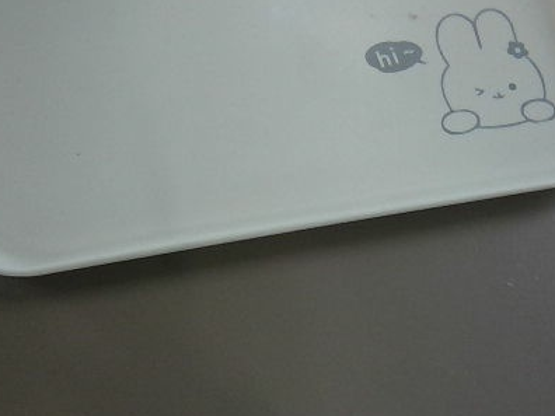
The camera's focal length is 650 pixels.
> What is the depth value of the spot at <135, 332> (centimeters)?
26.5 centimeters
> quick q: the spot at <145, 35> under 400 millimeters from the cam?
yes
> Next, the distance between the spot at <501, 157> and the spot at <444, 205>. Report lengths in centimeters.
4.1 centimeters
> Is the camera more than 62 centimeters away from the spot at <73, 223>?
no
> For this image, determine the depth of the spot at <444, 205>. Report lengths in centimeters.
28.8 centimeters
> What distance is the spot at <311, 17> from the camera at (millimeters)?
316 millimeters
